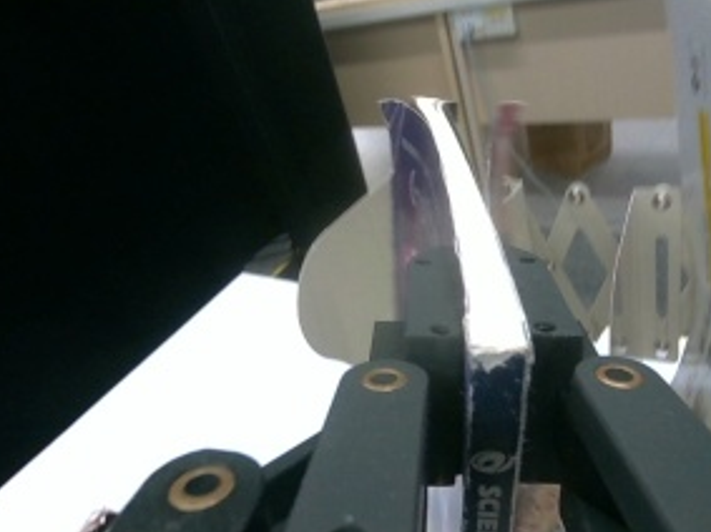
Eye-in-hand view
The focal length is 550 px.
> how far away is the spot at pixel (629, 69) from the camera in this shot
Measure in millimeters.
1305
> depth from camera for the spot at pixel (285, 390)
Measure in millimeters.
464
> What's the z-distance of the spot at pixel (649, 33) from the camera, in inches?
48.3
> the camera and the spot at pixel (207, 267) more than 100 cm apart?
Yes.
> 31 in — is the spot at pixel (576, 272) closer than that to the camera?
Yes.
